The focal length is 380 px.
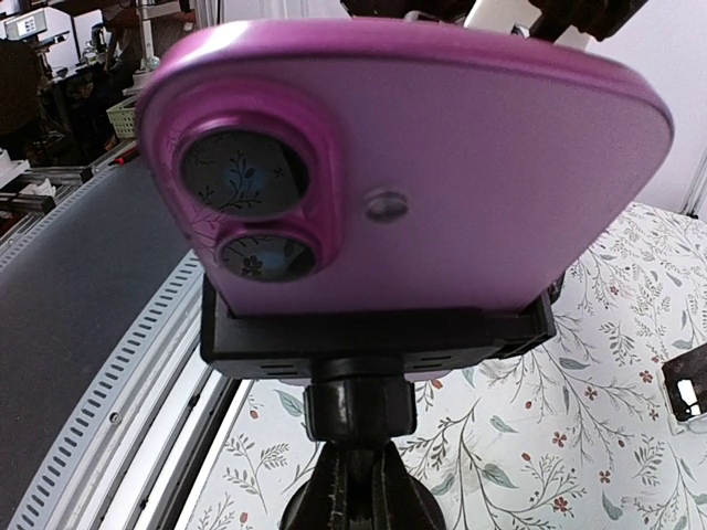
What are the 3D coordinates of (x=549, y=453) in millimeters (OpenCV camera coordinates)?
(157, 154, 250)

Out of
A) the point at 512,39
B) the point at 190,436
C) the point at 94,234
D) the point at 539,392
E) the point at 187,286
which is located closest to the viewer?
the point at 512,39

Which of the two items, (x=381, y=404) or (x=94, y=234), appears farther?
(x=94, y=234)

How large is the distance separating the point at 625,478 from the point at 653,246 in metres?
0.39

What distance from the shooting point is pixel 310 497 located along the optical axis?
0.07 m

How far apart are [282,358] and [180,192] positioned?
42 millimetres

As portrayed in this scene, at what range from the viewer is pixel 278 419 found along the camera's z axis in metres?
0.28

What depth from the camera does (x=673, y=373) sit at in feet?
0.87

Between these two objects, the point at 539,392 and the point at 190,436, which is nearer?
the point at 190,436

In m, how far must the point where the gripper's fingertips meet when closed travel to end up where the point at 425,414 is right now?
0.21

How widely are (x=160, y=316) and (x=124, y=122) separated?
2.223ft

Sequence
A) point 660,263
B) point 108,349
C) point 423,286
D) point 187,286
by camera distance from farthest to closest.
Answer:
1. point 660,263
2. point 187,286
3. point 108,349
4. point 423,286

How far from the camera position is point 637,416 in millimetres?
262

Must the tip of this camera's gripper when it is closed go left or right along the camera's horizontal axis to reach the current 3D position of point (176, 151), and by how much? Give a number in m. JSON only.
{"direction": "left", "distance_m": 0.021}

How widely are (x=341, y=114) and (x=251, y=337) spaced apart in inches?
2.09

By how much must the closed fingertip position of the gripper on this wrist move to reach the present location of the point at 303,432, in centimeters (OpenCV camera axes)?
(-4.2, 8.1, 18.1)

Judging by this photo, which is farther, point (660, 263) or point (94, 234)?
point (94, 234)

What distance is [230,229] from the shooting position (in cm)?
4.8

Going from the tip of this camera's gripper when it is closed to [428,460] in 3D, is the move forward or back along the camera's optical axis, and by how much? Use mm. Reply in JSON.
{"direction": "forward", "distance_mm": 161}

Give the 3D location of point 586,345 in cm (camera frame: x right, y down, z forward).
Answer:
(23.7, 8.4, 33.1)

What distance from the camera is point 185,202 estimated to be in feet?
0.14

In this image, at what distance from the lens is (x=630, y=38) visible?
44.0 centimetres

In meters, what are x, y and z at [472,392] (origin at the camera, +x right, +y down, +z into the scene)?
(0.100, 0.111, 0.300)

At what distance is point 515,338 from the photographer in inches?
3.12

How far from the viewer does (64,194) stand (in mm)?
581

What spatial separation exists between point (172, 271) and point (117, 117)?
2.075 feet

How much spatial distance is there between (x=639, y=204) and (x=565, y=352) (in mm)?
436
